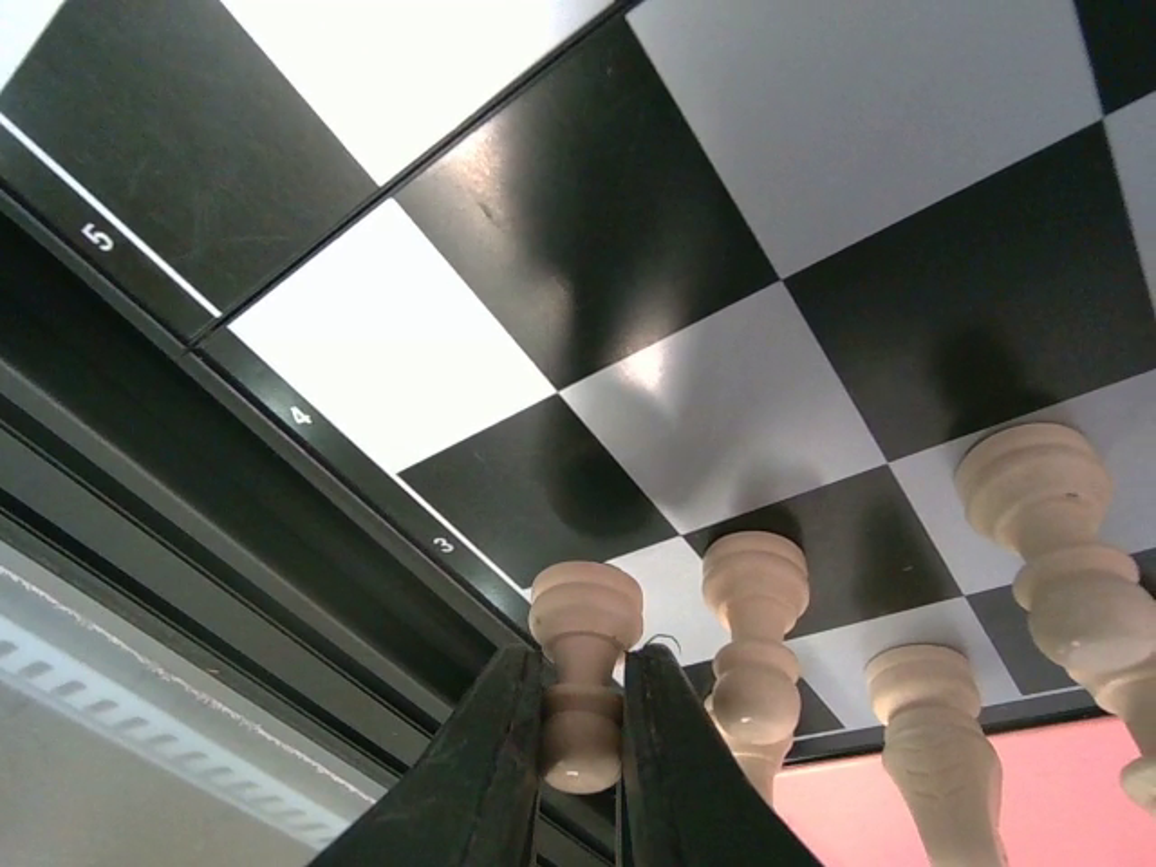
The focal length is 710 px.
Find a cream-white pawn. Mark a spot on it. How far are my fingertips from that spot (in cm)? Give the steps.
Where the fingertips would meet: pixel (586, 683), depth ≈ 9.5 cm
Cream-white pawn: pixel (584, 604), depth ≈ 9.7 cm
Ahead = object depth - fingertip depth = 9.7 - 9.5 = 0.2 cm
Right of the fingertips ≈ 0.0 cm
Down from the fingertips ≈ -1.0 cm
Straight-line distance = sqrt(ahead^2 + right^2 + down^2) = sqrt(0.2^2 + 0.0^2 + (-1.0)^2) = 1.0 cm
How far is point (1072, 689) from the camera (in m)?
0.120
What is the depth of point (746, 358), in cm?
8.6
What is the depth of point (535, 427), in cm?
9.8
